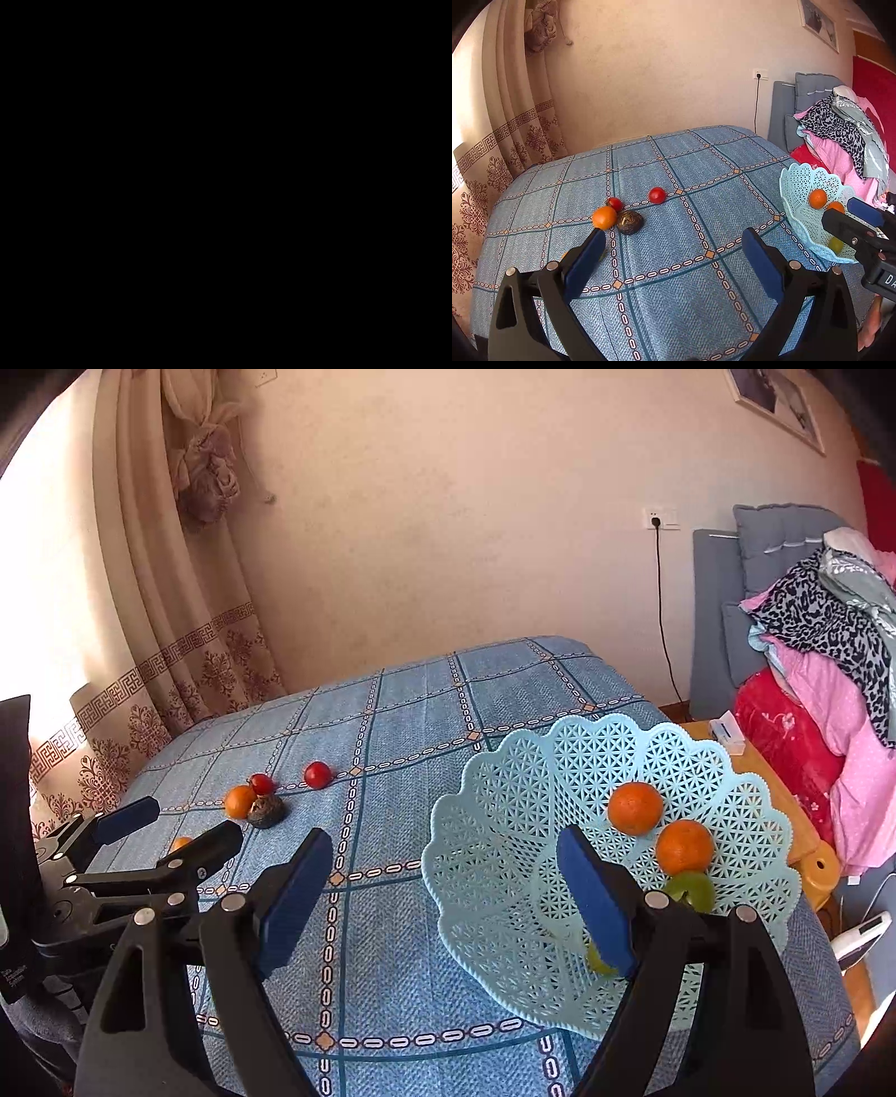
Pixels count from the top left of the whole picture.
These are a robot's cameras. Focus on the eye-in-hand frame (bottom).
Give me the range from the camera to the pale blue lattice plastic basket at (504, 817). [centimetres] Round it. about 22 centimetres
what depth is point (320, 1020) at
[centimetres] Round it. about 15 centimetres
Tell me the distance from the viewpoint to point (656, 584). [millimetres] about 1064 millimetres
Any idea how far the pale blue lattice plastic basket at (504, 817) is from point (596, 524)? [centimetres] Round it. about 120 centimetres
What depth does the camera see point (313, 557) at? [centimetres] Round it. about 100 centimetres
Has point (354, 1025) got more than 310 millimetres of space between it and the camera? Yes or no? no
